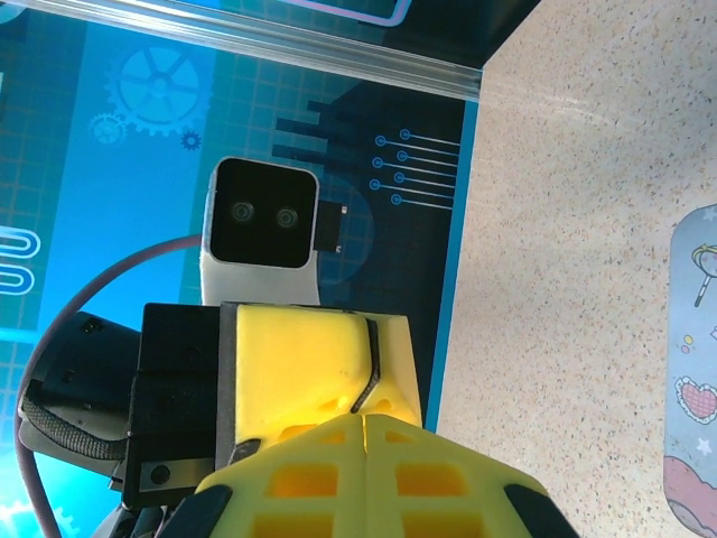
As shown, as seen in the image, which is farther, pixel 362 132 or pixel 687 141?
pixel 362 132

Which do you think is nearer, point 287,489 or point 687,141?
point 287,489

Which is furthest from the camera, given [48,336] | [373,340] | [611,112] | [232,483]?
[611,112]

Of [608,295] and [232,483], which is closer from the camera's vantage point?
[232,483]

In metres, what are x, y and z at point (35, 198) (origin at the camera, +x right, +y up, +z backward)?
(-0.478, 0.110, -0.638)

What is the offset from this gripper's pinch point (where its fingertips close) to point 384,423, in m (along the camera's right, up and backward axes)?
(0.003, 0.006, 0.009)

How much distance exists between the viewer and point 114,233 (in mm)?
656

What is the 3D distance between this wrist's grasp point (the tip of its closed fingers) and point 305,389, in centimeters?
1.7

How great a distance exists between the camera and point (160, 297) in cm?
66.3

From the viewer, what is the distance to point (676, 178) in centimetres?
28.8

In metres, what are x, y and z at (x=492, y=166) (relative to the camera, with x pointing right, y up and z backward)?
(0.175, 0.142, -0.579)

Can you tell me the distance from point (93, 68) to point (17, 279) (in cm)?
33.3

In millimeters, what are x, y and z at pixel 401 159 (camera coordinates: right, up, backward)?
(69, 189, -727)

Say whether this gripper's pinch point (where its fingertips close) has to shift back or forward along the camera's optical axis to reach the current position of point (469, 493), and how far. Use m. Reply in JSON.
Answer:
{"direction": "back", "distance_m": 0.031}

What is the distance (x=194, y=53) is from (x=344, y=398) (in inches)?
28.95

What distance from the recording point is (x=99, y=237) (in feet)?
2.14

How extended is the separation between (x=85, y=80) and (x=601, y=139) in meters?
0.70

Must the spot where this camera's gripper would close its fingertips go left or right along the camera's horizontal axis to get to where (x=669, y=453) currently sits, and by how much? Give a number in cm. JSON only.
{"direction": "right", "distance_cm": 12.7}

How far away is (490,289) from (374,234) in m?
0.24

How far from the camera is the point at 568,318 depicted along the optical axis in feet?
1.24

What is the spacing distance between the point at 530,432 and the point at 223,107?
62.0 centimetres

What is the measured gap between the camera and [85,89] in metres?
0.65

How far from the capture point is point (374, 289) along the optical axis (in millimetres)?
716

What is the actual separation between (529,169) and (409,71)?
327 mm

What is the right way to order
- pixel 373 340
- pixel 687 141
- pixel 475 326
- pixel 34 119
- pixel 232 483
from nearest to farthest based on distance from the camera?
pixel 232 483 < pixel 373 340 < pixel 687 141 < pixel 475 326 < pixel 34 119

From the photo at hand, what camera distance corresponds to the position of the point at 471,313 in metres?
0.58

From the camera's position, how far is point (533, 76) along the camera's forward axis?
0.50 m
